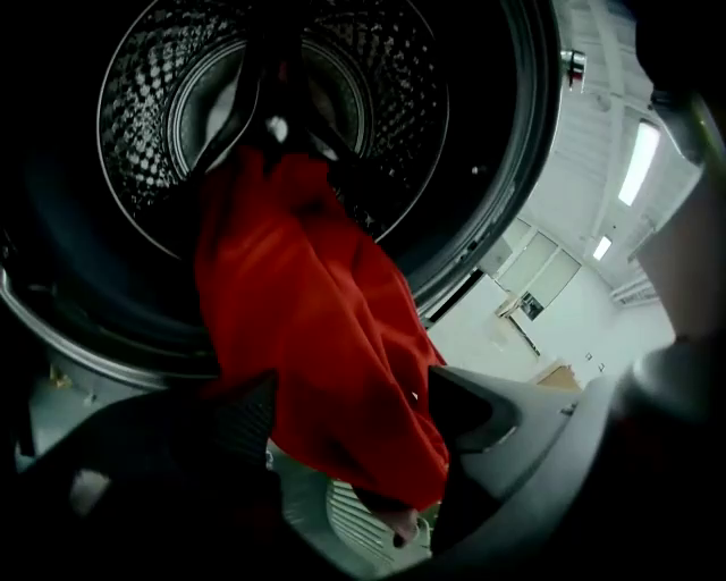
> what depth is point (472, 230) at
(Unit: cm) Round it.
around 17 cm
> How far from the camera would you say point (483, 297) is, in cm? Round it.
around 244 cm
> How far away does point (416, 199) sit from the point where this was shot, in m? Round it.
around 0.21 m
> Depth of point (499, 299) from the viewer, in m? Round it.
around 2.29 m
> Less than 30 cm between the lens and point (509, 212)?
yes
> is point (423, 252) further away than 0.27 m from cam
no
